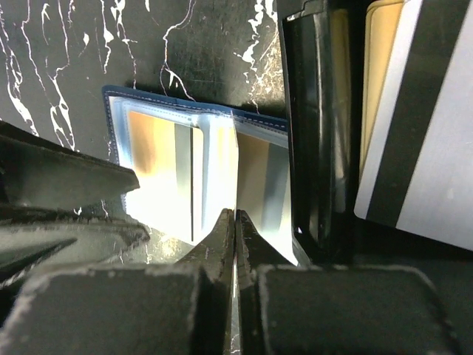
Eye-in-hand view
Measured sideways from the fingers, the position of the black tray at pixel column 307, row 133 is 2.7 cm to the right.
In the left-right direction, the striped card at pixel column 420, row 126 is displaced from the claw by 6.8 cm to the right.
